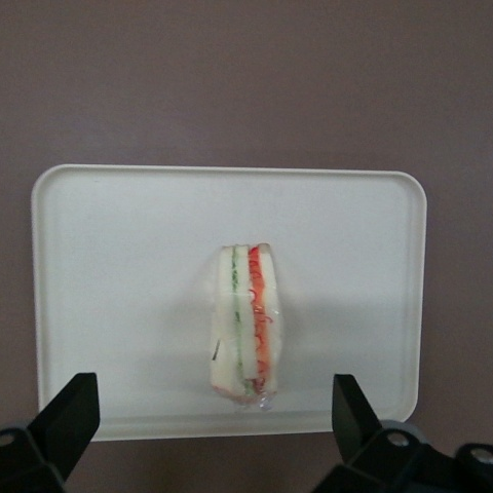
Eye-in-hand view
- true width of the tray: 27.0cm
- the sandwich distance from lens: 33.3cm
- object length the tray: 38.6cm
